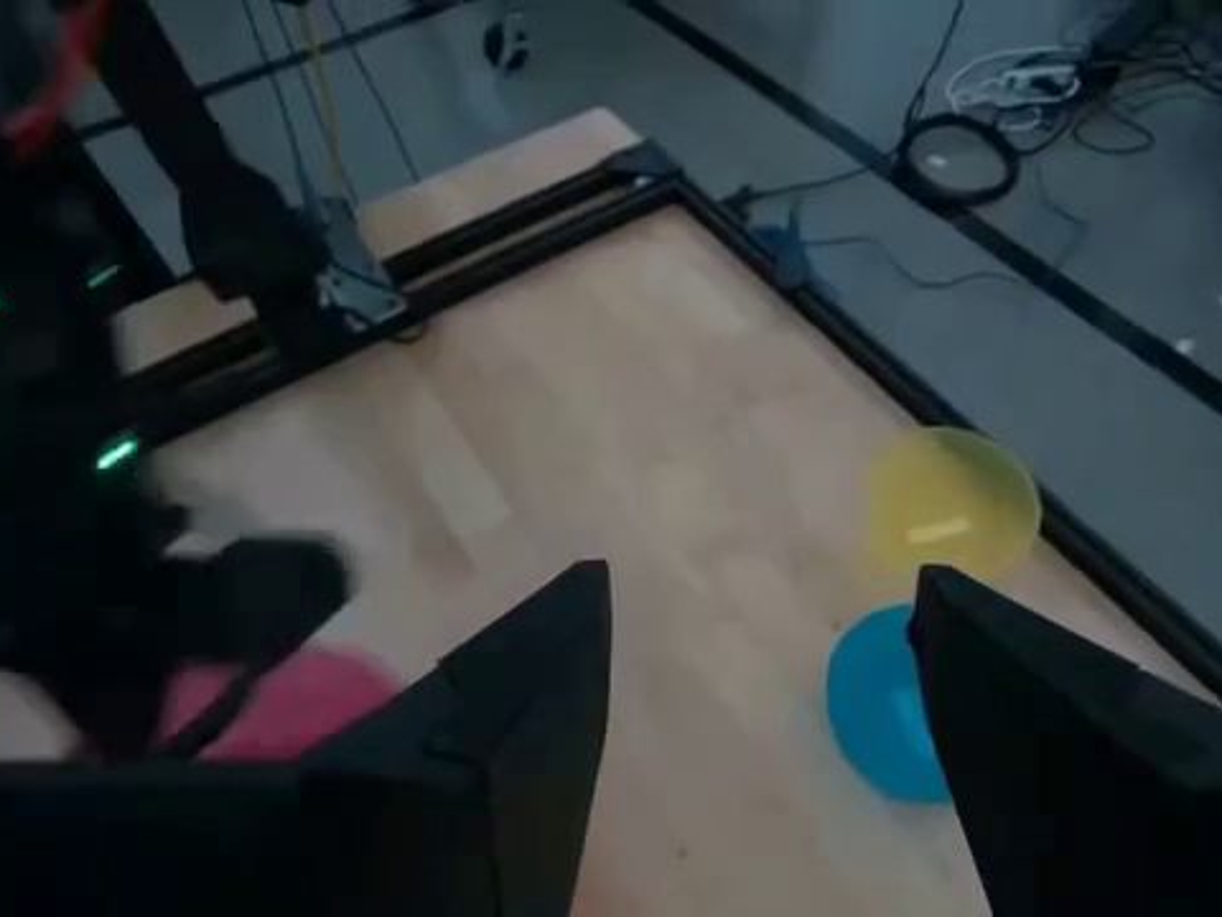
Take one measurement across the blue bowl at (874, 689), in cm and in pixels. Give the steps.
Physical size ≈ 10.5 cm
Opposite edges: (860, 621), (898, 798)
Size in pixels = √((898 - 860)² + (798 - 621)²) = 181 px
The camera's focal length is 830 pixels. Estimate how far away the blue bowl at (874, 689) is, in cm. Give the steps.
Distance from the camera = focal length × physical size / size in pixels = 830 × 10.5 / 181 = 48.1 cm
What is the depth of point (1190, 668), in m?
0.520
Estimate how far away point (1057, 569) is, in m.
0.569
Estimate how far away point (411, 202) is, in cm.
81.9
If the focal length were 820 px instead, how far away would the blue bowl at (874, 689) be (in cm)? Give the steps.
Distance from the camera = focal length × physical size / size in pixels = 820 × 10.5 / 181 = 47.6 cm
